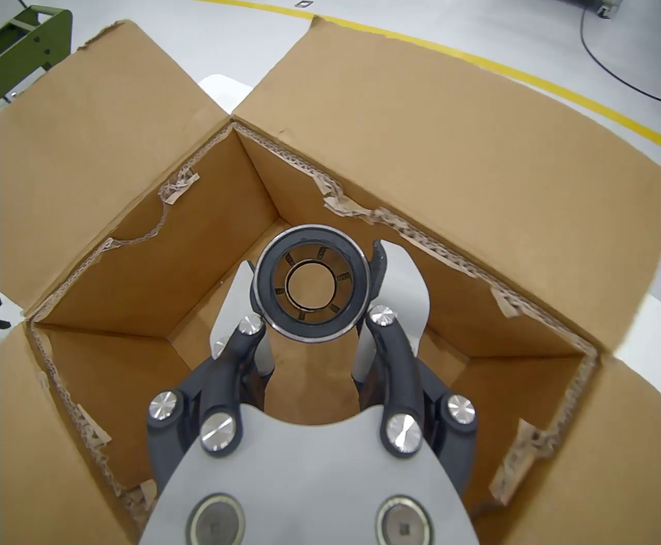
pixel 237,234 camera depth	0.30 m
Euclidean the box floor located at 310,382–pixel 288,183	0.21 m
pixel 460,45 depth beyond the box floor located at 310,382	1.10 m
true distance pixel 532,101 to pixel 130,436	0.34 m
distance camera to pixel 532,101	0.14 m
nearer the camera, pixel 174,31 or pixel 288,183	Pixel 288,183
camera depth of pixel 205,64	1.56 m
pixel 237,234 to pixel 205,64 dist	1.92 m
